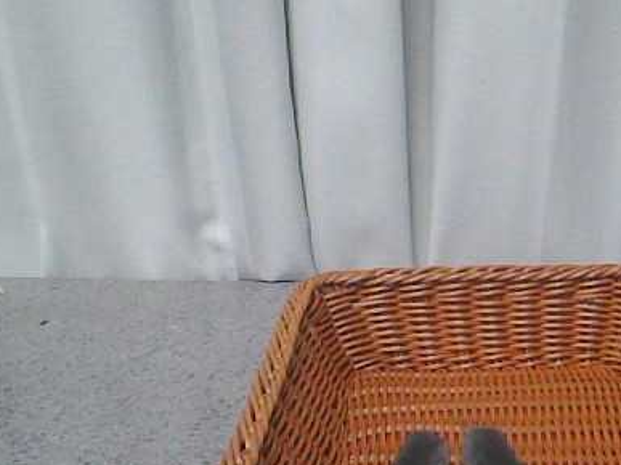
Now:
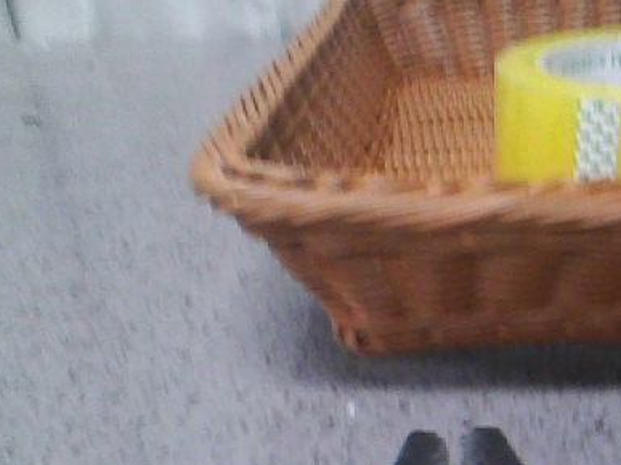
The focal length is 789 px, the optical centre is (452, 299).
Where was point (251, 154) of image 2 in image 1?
out of view
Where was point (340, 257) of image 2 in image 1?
out of view
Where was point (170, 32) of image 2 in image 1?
[128, 271]
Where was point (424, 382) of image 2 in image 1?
out of view
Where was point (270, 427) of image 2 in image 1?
out of view
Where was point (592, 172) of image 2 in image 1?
out of view
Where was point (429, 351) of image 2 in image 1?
out of view
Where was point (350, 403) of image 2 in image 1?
out of view
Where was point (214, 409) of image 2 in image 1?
out of view
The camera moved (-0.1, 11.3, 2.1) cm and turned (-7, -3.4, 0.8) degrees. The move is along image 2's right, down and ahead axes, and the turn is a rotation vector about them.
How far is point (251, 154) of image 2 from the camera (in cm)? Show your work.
In image 1: out of view, so can't triangulate
Estimated depth ≈ 22.4 cm
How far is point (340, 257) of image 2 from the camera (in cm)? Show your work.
In image 1: out of view, so can't triangulate
Estimated depth ≈ 20.4 cm
